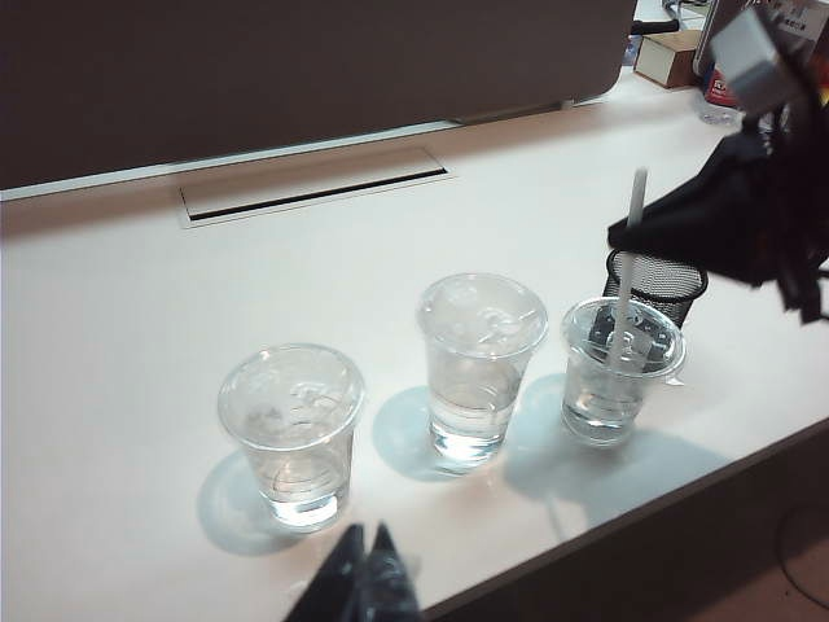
Determine the left-right offset of the cup seen at (289, 402) from the fingertips. Roughly is fine. Spell it out.
eighty-three millimetres left
Determine the left-right offset of the straw from the fingertips. Roughly is fine. Spell it out.
one hundred thirty-eight millimetres right
How much reach is still needed along the approach axis to get level with the straw? Roughly is fine. Spell it out.
two hundred ninety-two millimetres
How far ahead along the tool axis is the cup seen at (289, 402) from the TCP? Roughly is fine. Spell it out.
two hundred forty-five millimetres
